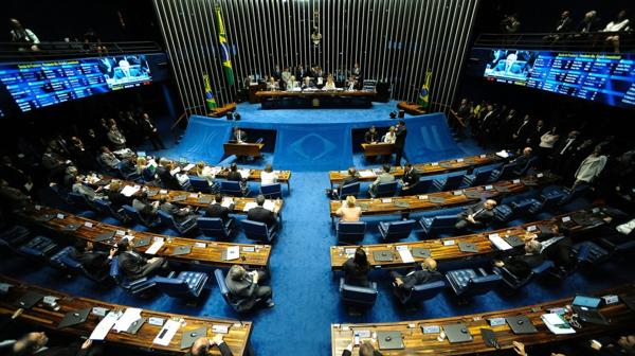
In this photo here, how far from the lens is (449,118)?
41.1ft

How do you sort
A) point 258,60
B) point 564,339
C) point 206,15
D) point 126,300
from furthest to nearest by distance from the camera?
point 258,60 > point 206,15 > point 126,300 > point 564,339

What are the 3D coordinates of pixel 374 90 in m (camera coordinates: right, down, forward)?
(2.98, -4.59, 13.21)

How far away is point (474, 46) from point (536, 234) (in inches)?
389

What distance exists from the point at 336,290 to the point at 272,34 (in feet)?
49.3

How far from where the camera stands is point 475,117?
37.3ft

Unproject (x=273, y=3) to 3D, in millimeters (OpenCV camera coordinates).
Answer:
(-2491, -9872, 14242)

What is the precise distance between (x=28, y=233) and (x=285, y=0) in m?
14.8

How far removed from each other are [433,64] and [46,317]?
602 inches

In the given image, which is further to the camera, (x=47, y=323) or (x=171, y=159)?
(x=171, y=159)

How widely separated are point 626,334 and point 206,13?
1699 centimetres

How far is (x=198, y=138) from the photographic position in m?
11.1

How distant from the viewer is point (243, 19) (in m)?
14.2

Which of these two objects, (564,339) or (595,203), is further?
(595,203)

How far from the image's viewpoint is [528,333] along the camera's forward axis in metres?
3.52

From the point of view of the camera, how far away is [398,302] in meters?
4.91

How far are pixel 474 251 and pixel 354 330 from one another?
2.92 meters

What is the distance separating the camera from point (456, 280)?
473 cm

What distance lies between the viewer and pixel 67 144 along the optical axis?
9.38m

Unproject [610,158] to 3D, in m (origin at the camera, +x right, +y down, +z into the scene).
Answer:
(8.07, -0.54, 6.93)

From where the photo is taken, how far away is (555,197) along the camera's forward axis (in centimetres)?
624

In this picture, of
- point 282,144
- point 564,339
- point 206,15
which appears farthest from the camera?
point 206,15

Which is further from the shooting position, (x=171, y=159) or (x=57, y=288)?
(x=171, y=159)
